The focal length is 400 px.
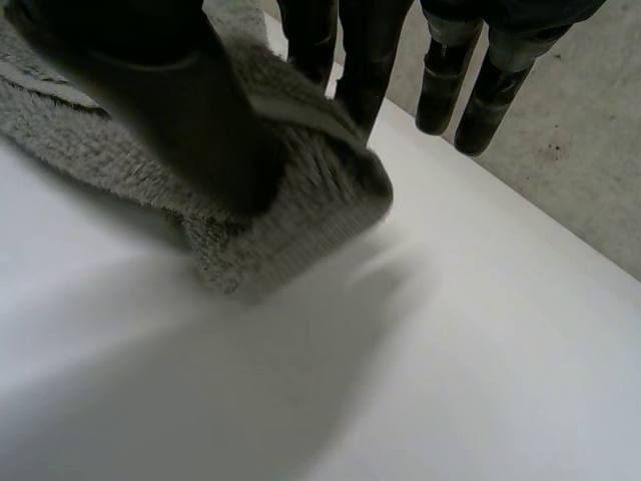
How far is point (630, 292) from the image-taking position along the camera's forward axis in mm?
460

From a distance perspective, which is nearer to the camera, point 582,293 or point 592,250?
point 582,293

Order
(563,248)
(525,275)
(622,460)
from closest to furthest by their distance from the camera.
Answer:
(622,460)
(525,275)
(563,248)

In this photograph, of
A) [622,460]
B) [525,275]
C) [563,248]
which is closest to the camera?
[622,460]

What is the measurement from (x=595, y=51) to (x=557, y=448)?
483 mm

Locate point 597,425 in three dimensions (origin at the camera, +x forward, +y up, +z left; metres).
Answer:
(0.268, -0.129, -0.193)

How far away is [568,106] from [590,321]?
30.5 cm

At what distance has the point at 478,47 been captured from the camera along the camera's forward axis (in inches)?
22.14

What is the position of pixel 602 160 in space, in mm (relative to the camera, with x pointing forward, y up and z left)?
(506, 99, -370)

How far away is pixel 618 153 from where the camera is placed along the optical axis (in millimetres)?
496

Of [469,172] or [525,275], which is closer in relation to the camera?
[525,275]

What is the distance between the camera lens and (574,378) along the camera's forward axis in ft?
0.954

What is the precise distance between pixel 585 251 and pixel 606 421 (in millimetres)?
288

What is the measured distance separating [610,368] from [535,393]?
10.9 cm

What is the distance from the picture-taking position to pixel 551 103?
52.6cm

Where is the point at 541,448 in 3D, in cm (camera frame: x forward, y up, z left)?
(23.7, -12.8, -13.6)

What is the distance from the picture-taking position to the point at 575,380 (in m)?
0.290

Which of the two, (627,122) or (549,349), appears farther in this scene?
(627,122)

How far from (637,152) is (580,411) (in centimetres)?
37.8

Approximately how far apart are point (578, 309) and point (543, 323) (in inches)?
2.94

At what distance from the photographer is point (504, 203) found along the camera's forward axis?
49.4 centimetres

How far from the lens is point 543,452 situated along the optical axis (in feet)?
0.770

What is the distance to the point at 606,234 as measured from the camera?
0.520 m
